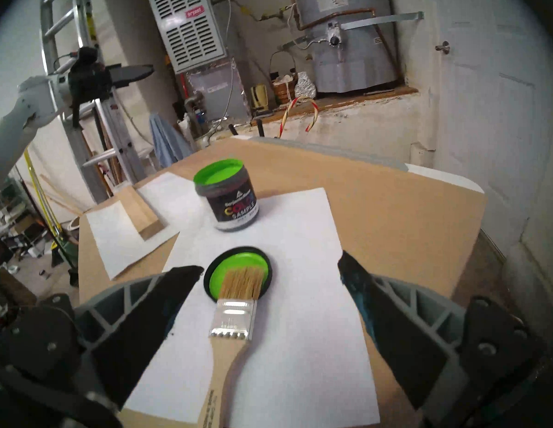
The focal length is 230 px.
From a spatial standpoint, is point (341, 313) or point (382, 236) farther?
point (382, 236)

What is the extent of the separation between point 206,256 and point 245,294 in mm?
99

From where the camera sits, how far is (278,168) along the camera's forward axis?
0.421m

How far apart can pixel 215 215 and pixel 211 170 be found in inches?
2.61

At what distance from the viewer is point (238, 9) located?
5.075 feet

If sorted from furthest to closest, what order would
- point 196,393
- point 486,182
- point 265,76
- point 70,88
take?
point 265,76, point 486,182, point 70,88, point 196,393

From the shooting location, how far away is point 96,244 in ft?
1.144

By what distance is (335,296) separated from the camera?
0.197 m

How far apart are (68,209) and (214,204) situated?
260.1 centimetres

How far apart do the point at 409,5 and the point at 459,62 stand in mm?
530

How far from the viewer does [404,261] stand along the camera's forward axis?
20.8 centimetres

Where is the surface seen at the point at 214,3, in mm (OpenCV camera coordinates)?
(-356, -1233, 1085)

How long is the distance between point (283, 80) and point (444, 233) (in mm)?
1707

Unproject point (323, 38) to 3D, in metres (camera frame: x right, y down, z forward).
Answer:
(0.305, -1.118, 1.285)

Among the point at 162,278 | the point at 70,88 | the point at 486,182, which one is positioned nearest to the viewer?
the point at 162,278

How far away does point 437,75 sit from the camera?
1099 millimetres

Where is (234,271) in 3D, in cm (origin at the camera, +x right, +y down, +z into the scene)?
(-4.1, 5.7, 21.9)

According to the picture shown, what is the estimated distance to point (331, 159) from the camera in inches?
15.82

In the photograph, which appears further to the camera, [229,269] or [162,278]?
[229,269]

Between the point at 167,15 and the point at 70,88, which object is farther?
the point at 167,15

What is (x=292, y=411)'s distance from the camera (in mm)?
134

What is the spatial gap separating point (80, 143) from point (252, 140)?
1.428m

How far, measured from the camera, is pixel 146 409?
143mm
